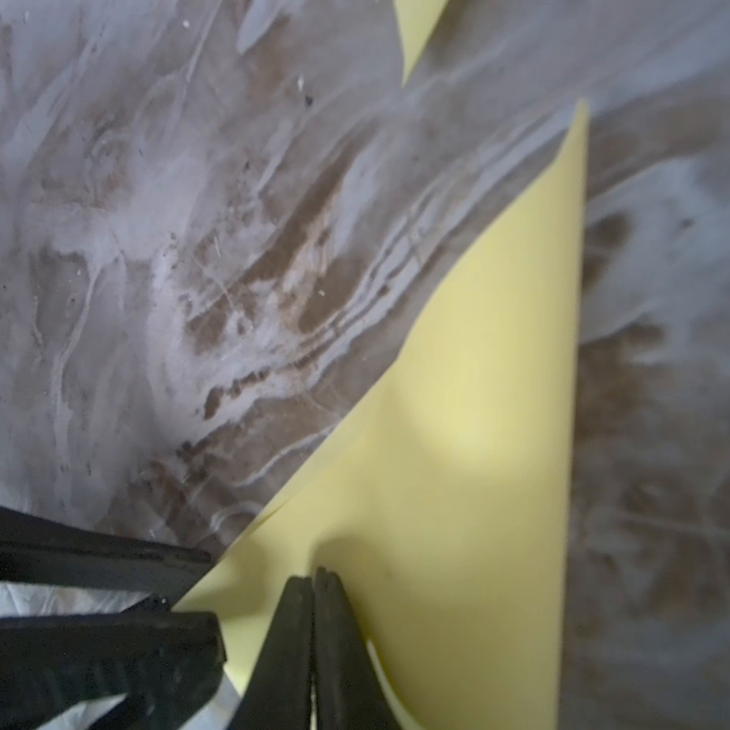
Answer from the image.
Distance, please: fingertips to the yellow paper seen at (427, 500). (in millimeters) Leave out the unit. 35
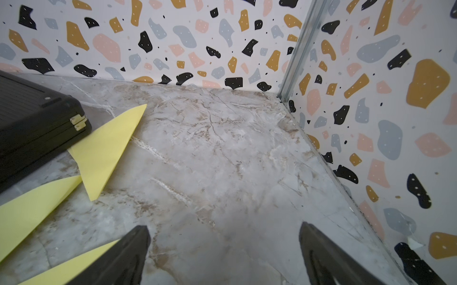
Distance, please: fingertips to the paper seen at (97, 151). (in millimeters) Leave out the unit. 236
